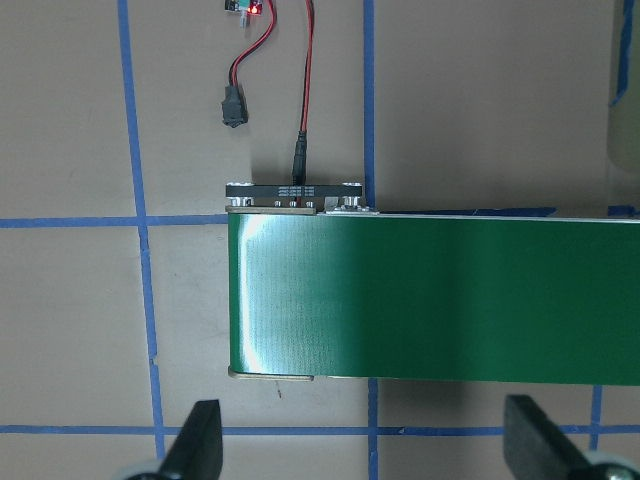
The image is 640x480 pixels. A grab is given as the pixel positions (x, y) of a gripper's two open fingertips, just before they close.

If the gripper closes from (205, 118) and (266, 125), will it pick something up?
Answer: Yes

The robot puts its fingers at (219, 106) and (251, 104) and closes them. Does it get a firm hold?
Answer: Yes

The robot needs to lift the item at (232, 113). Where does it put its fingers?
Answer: [[215, 104], [257, 106]]

